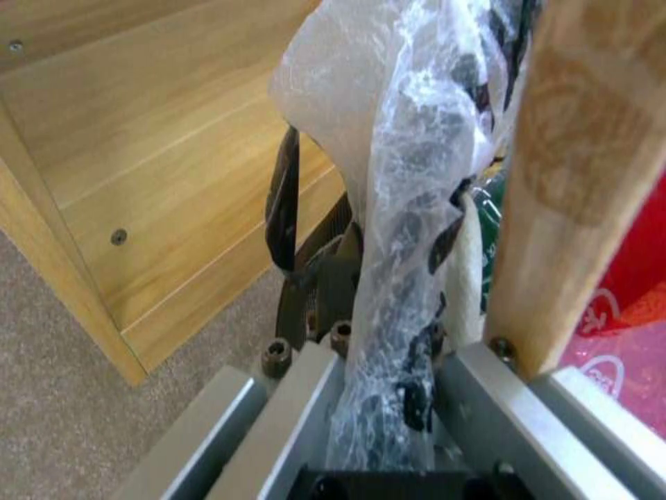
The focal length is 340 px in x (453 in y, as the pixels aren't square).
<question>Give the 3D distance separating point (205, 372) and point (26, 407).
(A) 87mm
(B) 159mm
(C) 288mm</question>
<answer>B</answer>
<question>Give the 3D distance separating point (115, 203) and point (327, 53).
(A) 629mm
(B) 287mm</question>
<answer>B</answer>
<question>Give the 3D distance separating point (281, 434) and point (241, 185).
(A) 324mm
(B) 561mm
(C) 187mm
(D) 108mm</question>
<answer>A</answer>
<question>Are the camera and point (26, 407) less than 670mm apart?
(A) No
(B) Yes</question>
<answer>B</answer>
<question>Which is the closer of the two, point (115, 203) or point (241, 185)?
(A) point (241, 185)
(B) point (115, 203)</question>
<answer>B</answer>
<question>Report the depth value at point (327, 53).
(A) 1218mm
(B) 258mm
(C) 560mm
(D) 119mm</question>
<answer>D</answer>
